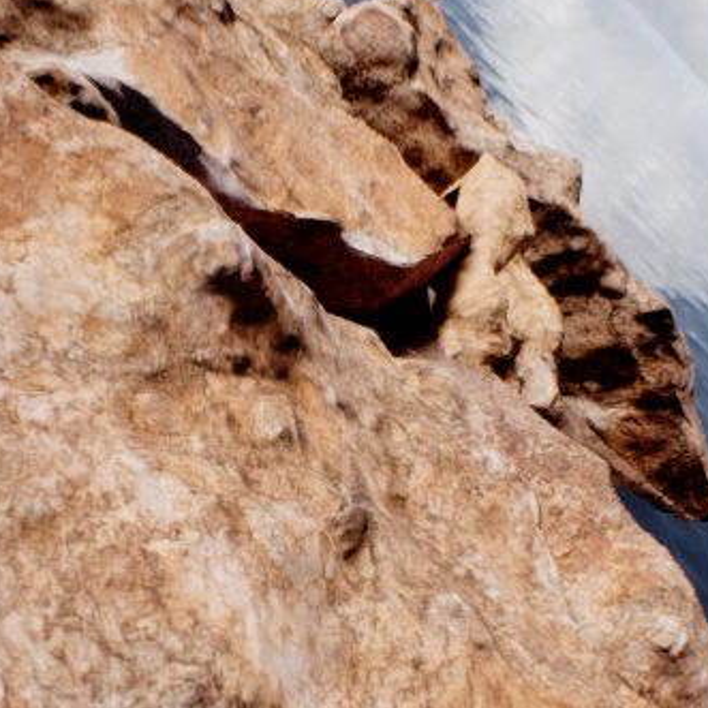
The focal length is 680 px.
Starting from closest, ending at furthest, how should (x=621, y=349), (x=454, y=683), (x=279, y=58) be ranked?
(x=454, y=683) → (x=279, y=58) → (x=621, y=349)

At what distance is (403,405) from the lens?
28.7 meters

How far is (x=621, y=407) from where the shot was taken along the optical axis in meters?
61.0

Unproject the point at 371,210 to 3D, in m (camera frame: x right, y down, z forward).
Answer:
(0.78, -7.28, 39.08)

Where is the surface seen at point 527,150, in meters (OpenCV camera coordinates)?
(13.86, -15.80, 61.70)

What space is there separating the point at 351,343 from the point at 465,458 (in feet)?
22.9

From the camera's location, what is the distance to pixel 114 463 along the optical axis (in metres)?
16.0

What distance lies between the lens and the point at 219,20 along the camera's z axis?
3848 cm

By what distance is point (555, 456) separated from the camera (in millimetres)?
36625

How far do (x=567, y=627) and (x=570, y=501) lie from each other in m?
13.7

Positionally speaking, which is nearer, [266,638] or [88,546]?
[88,546]

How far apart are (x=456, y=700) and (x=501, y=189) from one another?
40.6m

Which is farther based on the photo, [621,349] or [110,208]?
[621,349]

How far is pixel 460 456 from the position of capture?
1085 inches

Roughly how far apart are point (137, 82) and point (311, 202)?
31.1ft

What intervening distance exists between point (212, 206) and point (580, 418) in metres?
44.5

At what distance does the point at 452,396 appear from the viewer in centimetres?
3089

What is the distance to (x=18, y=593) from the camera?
38.6 ft

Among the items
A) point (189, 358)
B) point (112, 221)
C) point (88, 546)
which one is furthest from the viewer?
point (112, 221)

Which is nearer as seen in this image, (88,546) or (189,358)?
(88,546)

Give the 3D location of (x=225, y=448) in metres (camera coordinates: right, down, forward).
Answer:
(-3.64, 2.72, 19.02)

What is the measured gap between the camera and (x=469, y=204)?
49.9 meters

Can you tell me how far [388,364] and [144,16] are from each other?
16.9 metres
